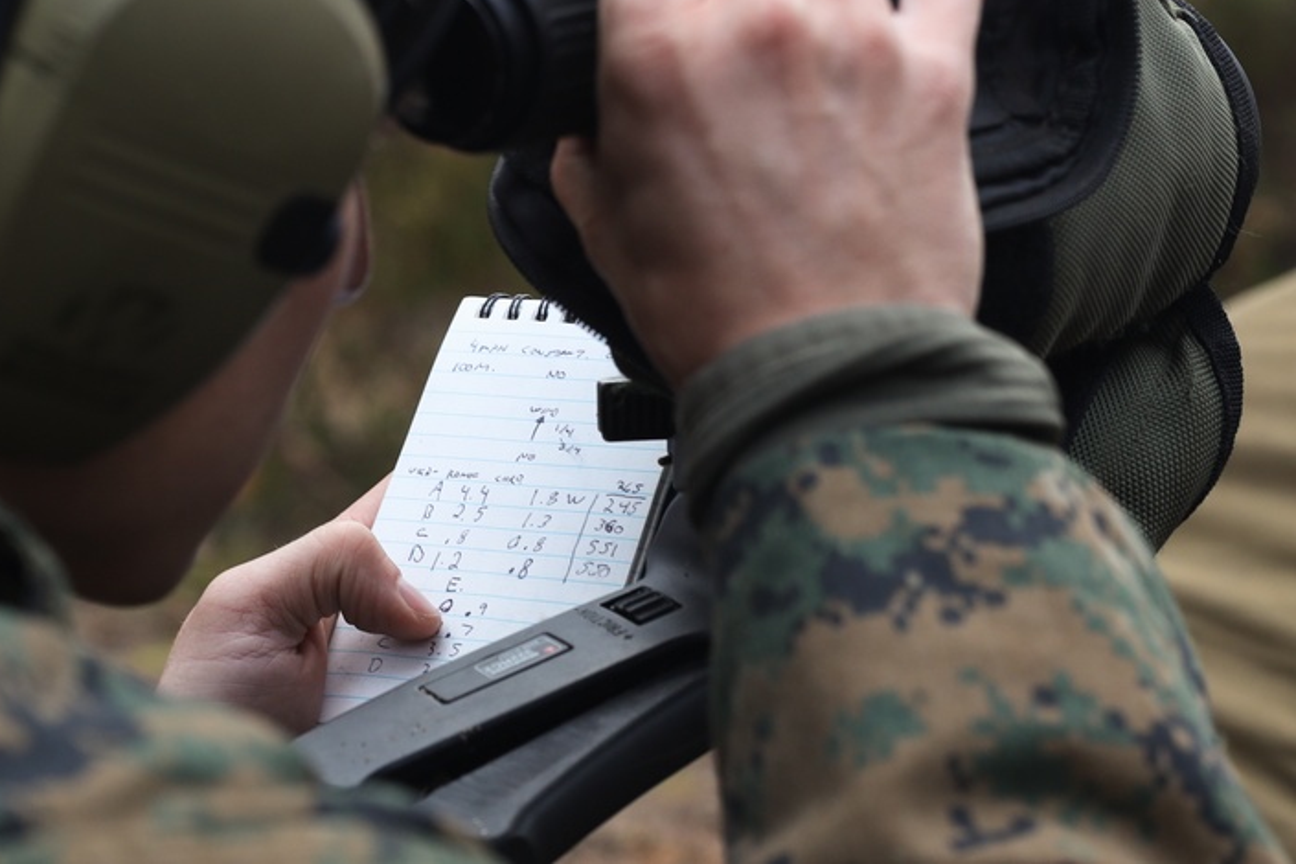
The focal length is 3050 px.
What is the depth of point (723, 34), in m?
0.58
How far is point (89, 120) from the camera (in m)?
0.50
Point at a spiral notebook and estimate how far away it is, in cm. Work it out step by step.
Location: (502, 493)
Edges: (329, 717), (576, 324)
Size in the image = sqrt((576 - 329)^2 + (717 - 324)^2) = 464 px
Real size ≈ 11.3 cm
Depth = focal length * real size / size in the image = 3050 * 11.3 / 464 = 74.3 cm
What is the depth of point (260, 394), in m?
0.56
